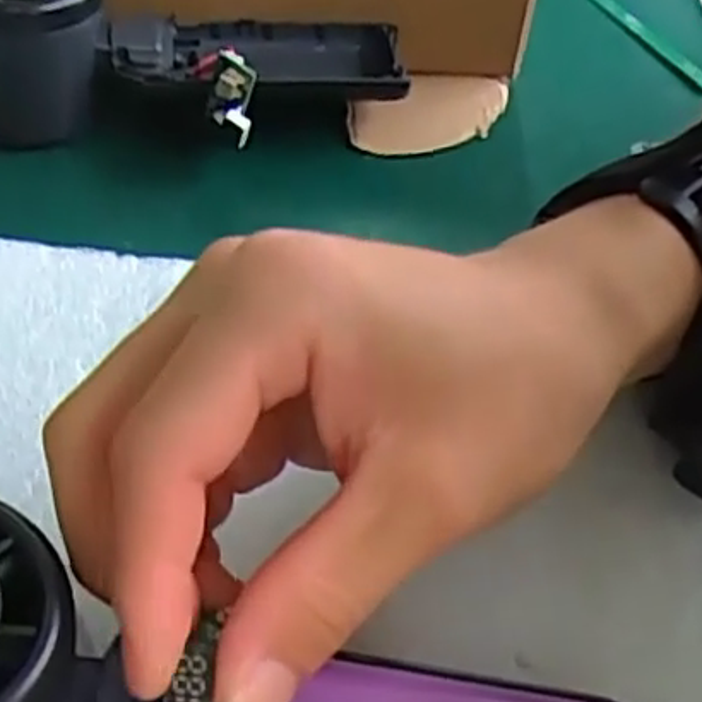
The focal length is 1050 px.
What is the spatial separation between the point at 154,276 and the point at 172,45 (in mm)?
116

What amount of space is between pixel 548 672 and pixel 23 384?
15.2 centimetres

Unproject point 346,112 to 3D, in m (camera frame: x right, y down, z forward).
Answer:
(-0.002, -0.089, 0.392)

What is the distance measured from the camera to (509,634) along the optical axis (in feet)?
0.784

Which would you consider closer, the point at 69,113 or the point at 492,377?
the point at 492,377

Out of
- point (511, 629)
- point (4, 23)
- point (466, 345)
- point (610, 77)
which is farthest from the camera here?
point (610, 77)

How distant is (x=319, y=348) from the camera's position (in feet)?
0.593

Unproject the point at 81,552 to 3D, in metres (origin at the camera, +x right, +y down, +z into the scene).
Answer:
(-0.049, 0.037, 0.189)

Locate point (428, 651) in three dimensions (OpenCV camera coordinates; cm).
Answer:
(1.7, 6.6, 23.2)

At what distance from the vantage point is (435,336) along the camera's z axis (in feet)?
0.616

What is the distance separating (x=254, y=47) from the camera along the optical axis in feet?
1.299

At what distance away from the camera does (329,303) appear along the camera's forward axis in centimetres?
18.0

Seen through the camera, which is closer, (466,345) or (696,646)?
(466,345)

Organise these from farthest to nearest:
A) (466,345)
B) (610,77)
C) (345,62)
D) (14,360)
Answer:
(610,77)
(345,62)
(14,360)
(466,345)

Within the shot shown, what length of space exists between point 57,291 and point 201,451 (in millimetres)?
145

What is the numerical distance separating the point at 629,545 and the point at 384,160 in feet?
0.592

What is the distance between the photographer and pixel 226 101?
1.168 ft

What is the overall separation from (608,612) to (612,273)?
3.13 inches

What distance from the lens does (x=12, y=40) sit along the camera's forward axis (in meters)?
0.335

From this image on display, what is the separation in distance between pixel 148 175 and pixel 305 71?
76mm

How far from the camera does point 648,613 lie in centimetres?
24.7

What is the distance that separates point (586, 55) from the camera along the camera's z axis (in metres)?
0.457

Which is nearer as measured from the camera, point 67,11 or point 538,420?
point 538,420
